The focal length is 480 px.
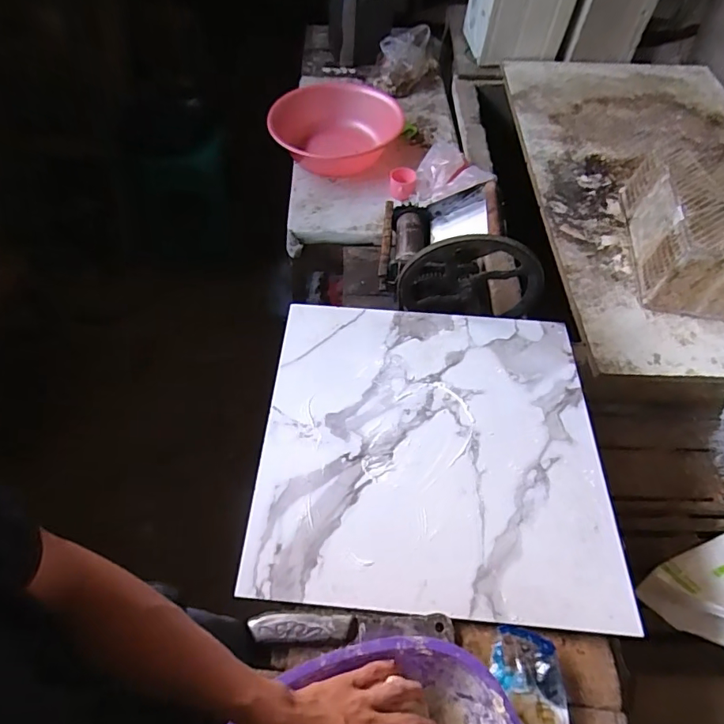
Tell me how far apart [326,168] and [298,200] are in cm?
14.1

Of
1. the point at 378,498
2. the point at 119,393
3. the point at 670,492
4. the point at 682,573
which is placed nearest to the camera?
the point at 378,498

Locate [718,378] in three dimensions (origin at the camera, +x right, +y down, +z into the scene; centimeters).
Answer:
(80.1, 4.0, 113.0)

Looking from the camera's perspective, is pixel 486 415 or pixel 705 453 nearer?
pixel 486 415

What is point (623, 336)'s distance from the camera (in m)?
1.18

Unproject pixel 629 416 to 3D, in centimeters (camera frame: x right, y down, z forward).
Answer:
(67.4, 13.9, 125.6)

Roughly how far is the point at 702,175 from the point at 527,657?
1.34 m

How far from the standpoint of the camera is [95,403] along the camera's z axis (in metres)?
1.68

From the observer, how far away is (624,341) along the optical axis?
116.7 cm

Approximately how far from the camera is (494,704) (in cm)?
49.7

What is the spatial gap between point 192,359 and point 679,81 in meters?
2.19

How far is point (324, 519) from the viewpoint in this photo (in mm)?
650

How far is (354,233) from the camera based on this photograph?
1408 millimetres

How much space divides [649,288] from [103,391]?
69.57 inches

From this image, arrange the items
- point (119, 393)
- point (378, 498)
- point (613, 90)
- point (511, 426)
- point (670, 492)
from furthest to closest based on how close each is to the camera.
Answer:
1. point (613, 90)
2. point (119, 393)
3. point (670, 492)
4. point (511, 426)
5. point (378, 498)

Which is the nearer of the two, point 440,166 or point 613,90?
point 440,166

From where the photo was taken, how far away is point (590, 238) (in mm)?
1389

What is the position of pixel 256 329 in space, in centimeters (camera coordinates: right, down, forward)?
(-43.4, -12.8, 191.9)

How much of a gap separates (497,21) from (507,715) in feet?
7.19

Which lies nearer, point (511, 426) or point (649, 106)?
point (511, 426)

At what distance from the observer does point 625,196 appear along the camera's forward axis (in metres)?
1.50

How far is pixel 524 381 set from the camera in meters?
0.82

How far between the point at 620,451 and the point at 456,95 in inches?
59.43
